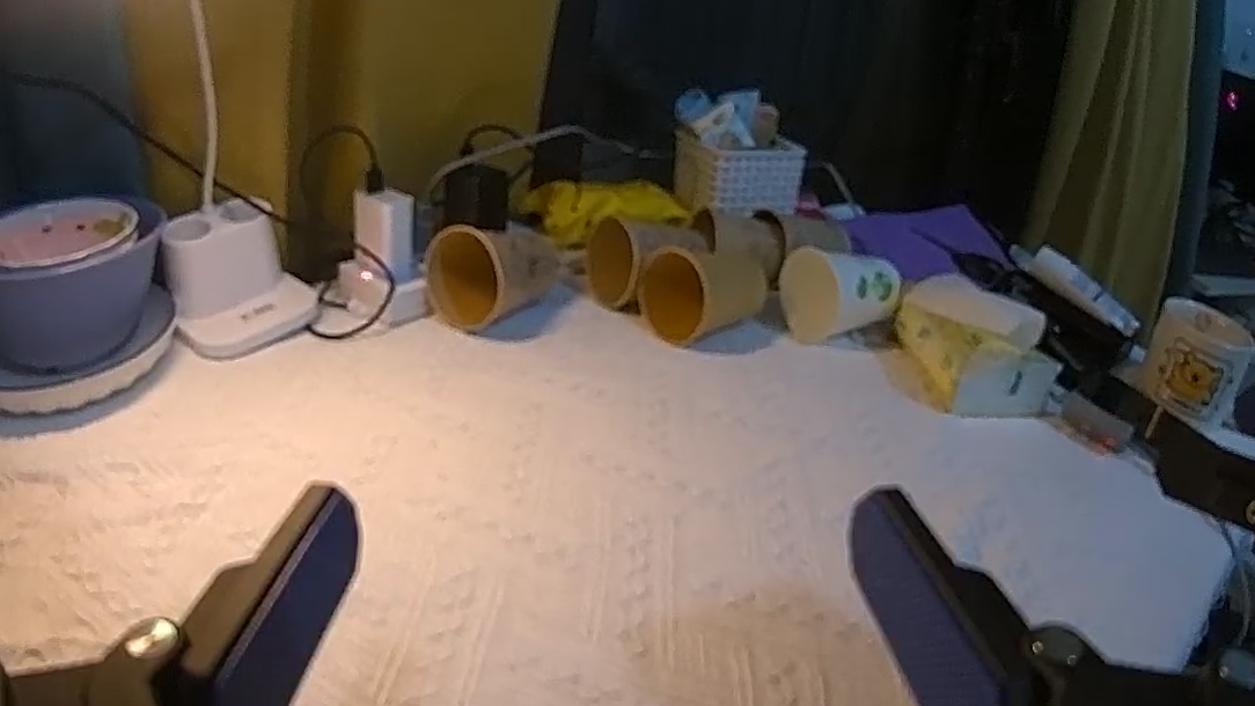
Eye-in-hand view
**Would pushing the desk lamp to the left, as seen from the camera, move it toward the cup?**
no

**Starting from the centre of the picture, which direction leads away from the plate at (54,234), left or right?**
right

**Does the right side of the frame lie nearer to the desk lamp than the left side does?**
no

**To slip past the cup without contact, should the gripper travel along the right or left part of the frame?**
left

